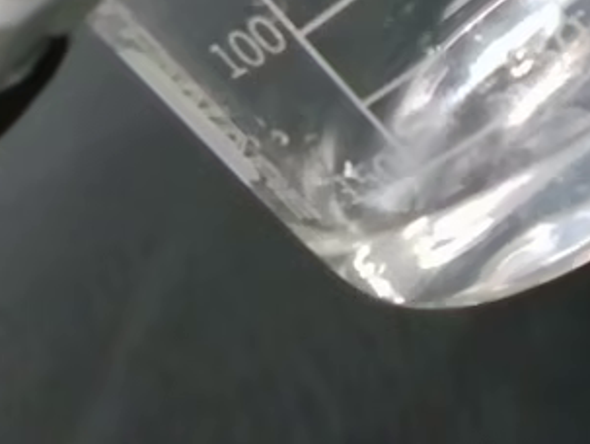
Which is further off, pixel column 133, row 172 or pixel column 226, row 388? Pixel column 133, row 172
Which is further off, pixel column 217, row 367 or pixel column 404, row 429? Pixel column 217, row 367
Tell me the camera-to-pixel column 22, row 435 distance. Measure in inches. 9.0 in
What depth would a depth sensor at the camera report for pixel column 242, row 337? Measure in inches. 8.0 in
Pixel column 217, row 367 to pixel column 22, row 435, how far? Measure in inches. 2.0 in
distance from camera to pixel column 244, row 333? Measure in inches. 8.0 in
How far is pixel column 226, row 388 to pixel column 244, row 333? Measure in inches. 0.5 in
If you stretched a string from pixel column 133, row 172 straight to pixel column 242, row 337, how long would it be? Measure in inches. 4.0 in
